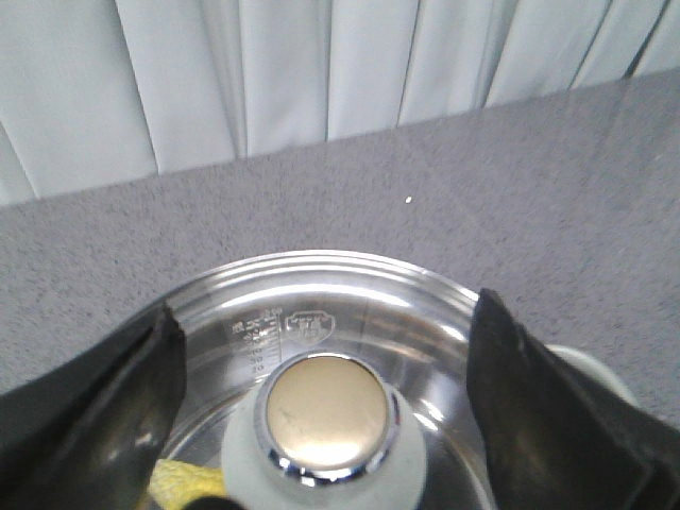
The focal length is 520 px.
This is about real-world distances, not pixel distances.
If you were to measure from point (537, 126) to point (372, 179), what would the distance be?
23.9 centimetres

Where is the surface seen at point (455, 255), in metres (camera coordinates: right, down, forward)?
(0.106, 0.022, 0.483)

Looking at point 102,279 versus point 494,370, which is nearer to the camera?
point 494,370

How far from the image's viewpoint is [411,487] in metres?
0.173

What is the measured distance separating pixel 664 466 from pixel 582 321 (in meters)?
0.405

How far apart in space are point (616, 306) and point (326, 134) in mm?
346

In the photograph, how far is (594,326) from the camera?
1.406 ft

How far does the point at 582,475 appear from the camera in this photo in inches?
2.91

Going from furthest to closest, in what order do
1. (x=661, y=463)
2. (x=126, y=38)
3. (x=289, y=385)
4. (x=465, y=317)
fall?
(x=126, y=38) → (x=465, y=317) → (x=289, y=385) → (x=661, y=463)

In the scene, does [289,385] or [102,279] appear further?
[102,279]

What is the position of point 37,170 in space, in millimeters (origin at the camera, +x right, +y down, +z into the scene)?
(-281, -57, 487)

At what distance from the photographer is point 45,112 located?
0.450 m

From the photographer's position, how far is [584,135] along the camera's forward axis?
641 mm

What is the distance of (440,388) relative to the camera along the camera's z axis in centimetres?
27.6

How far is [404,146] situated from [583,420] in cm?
54.7

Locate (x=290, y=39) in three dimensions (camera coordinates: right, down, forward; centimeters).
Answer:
(-4.9, -18.5, 50.5)

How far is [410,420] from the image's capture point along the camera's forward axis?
0.188m

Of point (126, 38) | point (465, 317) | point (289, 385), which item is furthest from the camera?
point (126, 38)

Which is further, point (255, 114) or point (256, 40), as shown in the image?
point (255, 114)

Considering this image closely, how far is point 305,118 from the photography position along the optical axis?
58.0cm

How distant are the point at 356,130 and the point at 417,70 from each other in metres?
0.095

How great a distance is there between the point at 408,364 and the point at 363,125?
1.278 ft

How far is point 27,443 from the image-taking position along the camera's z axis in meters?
0.063
